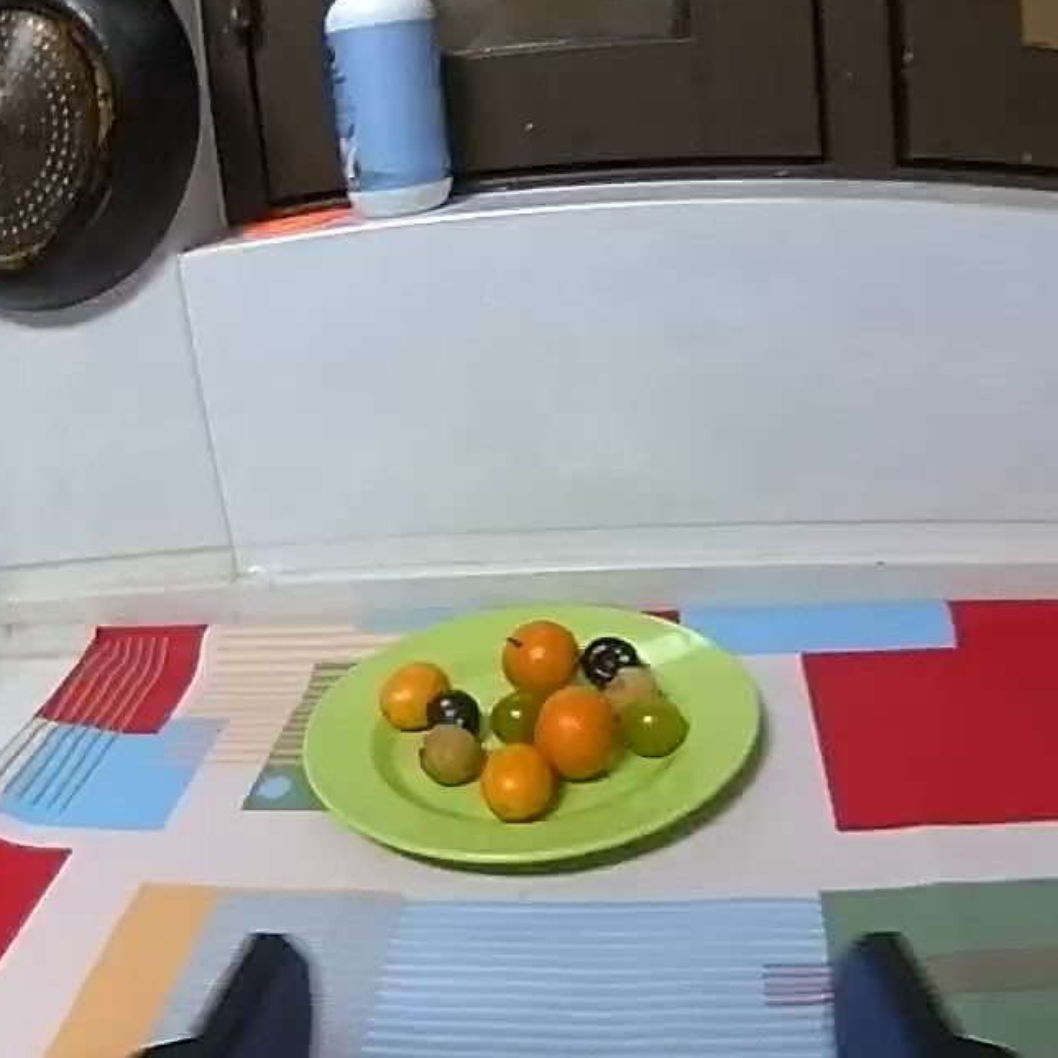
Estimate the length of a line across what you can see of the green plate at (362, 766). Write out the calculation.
True size ≈ 21.8 cm
Edge pixels: (303, 748), (758, 724)
Size in the image = √((758 - 303)² + (748 - 724)²) = 456 px
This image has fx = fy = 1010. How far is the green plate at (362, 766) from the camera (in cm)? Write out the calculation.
Distance from the camera = focal length · true size / size in the image = 1010 · 21.8 / 456 = 48.3 cm
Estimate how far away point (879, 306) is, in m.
0.499
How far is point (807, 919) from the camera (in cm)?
38.0
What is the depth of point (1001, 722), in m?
0.480
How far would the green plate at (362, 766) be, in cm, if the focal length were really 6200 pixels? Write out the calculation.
Distance from the camera = focal length · true size / size in the image = 6200 · 21.8 / 456 = 296.4 cm
